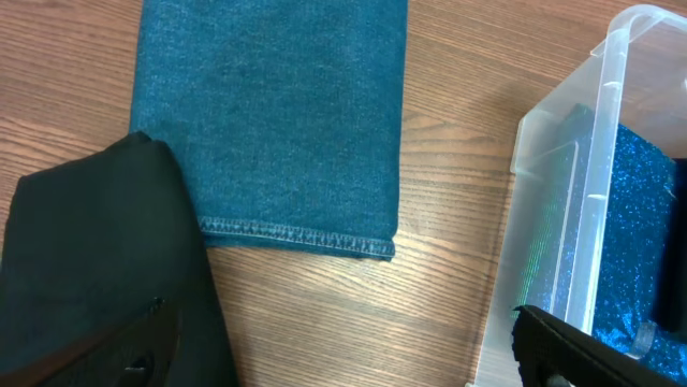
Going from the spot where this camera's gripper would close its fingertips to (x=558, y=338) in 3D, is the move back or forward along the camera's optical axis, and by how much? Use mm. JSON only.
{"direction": "back", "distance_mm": 20}

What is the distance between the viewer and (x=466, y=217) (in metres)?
0.337

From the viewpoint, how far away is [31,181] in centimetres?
25.0

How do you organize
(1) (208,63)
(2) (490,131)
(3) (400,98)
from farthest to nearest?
1. (2) (490,131)
2. (3) (400,98)
3. (1) (208,63)

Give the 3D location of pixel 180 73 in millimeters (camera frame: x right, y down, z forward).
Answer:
(-134, -99, 284)

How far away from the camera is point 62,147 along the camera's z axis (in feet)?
0.990

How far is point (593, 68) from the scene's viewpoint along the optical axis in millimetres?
242

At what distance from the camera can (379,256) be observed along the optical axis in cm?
27.9

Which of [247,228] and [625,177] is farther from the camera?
[625,177]

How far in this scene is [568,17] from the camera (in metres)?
0.407

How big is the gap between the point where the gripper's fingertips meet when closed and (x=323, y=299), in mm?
216

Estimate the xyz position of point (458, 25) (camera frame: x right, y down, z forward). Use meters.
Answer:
(0.126, -0.187, 0.384)

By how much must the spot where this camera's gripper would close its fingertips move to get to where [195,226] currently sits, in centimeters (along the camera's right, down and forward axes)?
(-10.5, -1.1, 15.2)

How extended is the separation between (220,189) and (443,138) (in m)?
0.219

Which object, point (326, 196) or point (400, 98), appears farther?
point (400, 98)

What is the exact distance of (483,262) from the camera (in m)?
0.329

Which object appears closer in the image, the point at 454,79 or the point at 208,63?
the point at 208,63

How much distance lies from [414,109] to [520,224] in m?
0.151

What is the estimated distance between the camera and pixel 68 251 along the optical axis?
23.1 cm

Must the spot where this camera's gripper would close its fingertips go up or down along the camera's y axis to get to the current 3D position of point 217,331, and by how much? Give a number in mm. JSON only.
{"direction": "down", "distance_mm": 65}

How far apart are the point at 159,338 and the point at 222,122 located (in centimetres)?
21.6

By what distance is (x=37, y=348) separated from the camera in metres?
0.226

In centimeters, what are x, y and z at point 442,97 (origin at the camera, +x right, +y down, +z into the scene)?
(10.2, -10.1, 36.2)

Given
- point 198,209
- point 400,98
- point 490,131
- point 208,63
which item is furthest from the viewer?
point 490,131

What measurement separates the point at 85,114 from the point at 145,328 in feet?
1.029

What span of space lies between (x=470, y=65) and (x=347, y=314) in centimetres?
28.7

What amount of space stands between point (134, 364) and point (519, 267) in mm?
313
